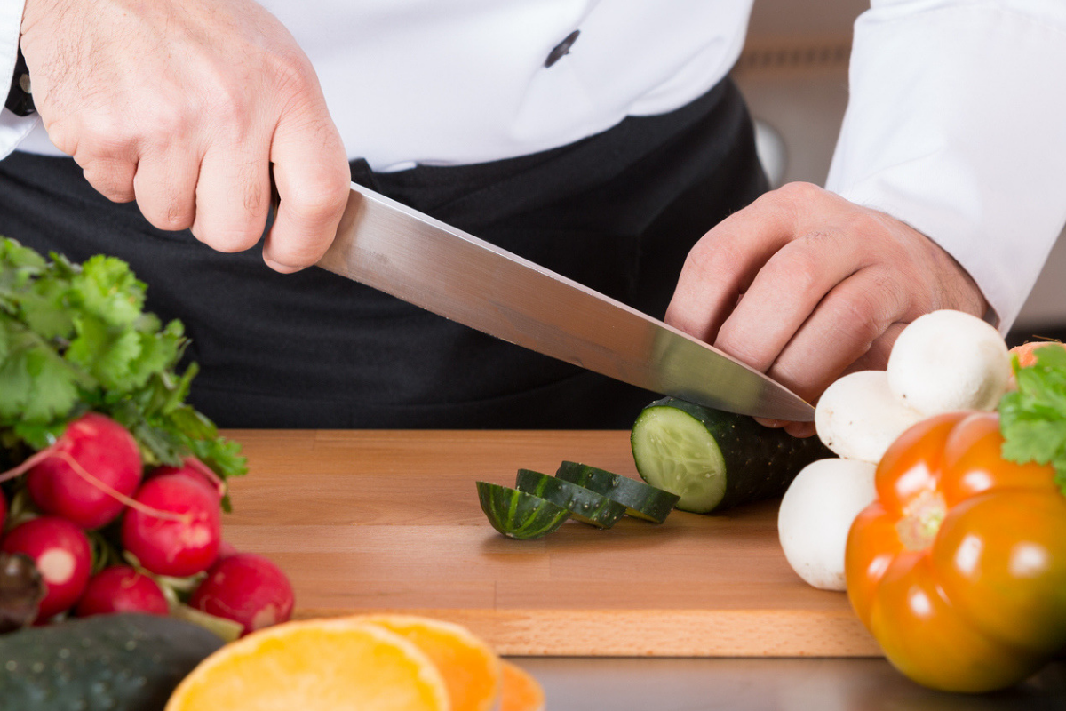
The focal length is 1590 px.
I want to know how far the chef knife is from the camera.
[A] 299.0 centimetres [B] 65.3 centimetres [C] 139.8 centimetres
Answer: [B]
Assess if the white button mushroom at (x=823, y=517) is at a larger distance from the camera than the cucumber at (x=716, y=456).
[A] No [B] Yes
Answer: [A]
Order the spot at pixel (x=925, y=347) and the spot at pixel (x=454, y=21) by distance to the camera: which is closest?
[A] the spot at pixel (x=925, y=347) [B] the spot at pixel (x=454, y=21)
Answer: [A]
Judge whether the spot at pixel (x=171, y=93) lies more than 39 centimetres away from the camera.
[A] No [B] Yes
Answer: [B]
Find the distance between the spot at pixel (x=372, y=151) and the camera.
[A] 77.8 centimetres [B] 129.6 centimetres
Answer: [A]
